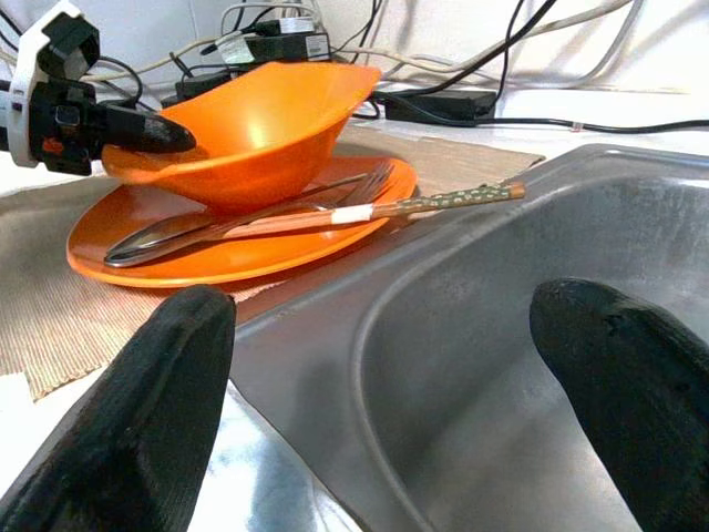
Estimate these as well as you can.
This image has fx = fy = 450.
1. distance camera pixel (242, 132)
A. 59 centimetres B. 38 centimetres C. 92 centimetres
B. 38 centimetres
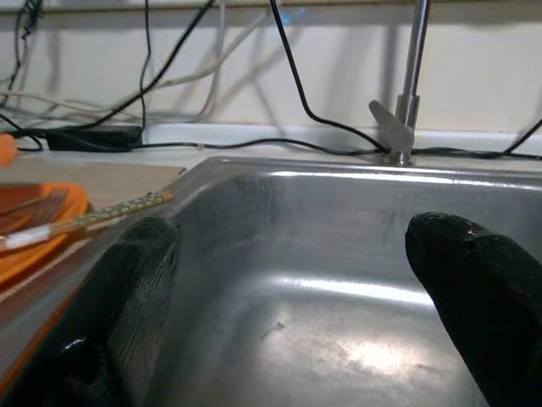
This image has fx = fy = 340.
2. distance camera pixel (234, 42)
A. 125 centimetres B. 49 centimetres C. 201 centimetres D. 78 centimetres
B. 49 centimetres
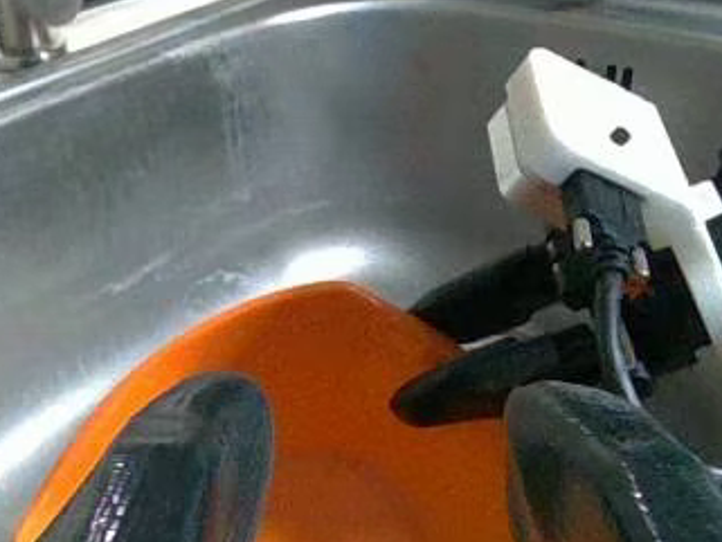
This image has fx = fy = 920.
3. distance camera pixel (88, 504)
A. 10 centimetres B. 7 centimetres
B. 7 centimetres
